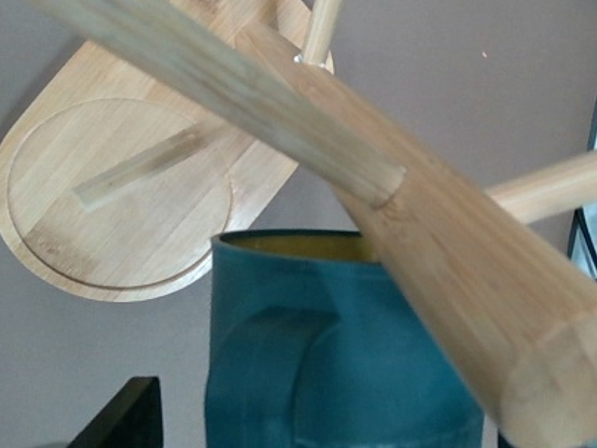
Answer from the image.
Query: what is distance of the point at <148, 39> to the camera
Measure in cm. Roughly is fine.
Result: Around 7 centimetres.
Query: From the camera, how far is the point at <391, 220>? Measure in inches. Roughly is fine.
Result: Around 4 inches.
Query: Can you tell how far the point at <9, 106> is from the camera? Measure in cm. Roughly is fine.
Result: Around 32 centimetres.
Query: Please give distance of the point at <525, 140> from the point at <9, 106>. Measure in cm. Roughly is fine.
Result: Around 33 centimetres.
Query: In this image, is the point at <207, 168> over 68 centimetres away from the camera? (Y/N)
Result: N.
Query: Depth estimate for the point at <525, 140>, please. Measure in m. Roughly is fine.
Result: Around 0.40 metres.
